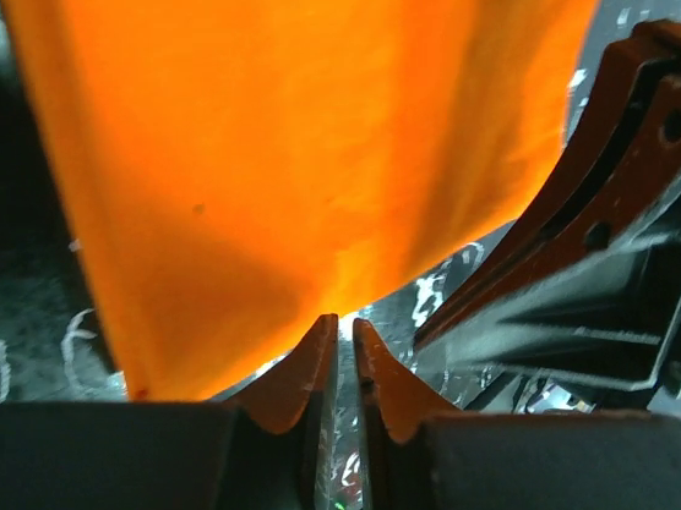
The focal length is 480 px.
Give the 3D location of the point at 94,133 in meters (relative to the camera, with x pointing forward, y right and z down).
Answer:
(0.095, -0.048, -0.024)

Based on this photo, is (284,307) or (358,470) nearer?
(284,307)

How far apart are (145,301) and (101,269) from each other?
1.2 centimetres

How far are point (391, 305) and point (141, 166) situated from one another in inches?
6.13

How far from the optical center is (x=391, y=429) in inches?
2.54

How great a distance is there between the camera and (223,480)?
36 millimetres

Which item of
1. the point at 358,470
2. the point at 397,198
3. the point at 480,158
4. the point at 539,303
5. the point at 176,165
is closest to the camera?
the point at 176,165

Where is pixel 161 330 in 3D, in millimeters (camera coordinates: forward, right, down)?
(124, -46, 20)

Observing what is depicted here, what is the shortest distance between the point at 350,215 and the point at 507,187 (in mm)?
91

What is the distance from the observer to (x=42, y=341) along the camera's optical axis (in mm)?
117

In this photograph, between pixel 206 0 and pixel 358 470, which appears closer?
pixel 206 0

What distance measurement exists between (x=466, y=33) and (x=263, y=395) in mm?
132

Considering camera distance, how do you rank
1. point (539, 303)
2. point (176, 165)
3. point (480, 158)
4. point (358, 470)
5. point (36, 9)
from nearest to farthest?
1. point (36, 9)
2. point (176, 165)
3. point (539, 303)
4. point (480, 158)
5. point (358, 470)

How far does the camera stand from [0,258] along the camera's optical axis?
102mm

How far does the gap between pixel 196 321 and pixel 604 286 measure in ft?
0.401

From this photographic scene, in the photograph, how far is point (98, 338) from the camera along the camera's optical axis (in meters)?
0.128

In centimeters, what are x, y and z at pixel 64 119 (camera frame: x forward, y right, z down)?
(9.3, -5.3, -2.6)

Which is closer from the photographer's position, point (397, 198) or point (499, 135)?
point (397, 198)

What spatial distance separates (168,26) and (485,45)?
0.370 ft

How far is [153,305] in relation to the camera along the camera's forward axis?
11.9 centimetres

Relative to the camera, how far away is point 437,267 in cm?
25.2

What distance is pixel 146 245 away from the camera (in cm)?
11.2

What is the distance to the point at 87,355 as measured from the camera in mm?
128
